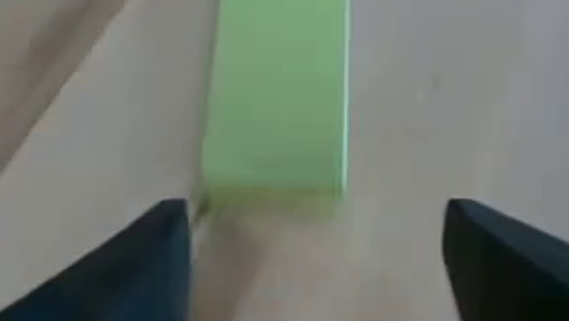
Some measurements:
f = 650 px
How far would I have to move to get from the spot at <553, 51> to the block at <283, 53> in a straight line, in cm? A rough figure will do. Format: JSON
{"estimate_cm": 7}
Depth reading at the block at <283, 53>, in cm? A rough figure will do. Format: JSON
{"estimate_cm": 14}
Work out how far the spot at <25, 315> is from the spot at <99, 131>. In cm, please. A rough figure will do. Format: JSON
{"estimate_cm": 8}
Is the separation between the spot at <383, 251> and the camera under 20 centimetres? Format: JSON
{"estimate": true}
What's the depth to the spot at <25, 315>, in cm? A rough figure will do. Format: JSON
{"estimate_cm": 7}
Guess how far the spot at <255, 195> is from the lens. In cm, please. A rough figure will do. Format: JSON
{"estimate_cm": 14}
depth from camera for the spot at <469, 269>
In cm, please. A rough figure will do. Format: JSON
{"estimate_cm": 10}
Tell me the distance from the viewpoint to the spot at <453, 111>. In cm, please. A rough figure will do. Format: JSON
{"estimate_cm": 15}
